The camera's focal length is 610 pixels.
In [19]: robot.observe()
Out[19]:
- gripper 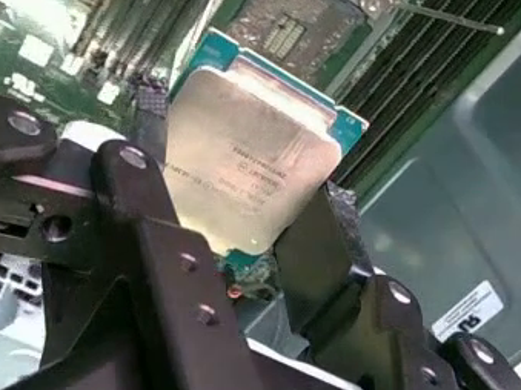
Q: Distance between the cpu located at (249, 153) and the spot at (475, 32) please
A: about 19.2 cm
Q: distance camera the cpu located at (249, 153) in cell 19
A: about 14.5 cm
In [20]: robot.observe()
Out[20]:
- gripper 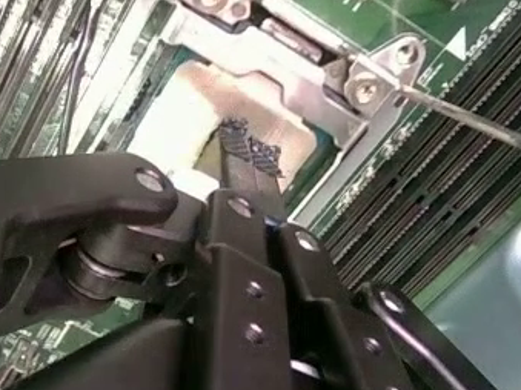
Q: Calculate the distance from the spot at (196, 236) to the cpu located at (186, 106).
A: about 5.4 cm
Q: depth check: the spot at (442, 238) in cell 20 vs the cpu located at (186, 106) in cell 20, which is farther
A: the spot at (442, 238) in cell 20
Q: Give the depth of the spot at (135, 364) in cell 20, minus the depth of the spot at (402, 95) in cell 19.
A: -23.3 cm
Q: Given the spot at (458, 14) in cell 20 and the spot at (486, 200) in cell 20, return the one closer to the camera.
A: the spot at (458, 14) in cell 20
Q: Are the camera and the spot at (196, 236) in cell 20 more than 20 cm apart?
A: no
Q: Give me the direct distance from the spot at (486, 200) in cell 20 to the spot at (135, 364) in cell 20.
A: about 13.8 cm
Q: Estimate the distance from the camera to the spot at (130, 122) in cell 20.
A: about 16.3 cm
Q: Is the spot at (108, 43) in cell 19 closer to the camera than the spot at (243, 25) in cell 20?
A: no
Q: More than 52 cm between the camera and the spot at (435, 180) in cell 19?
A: no
